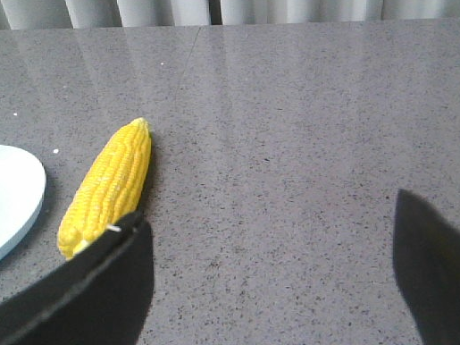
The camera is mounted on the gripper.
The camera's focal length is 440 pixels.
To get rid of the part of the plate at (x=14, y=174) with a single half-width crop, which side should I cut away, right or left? left
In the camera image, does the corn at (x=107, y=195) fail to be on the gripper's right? yes
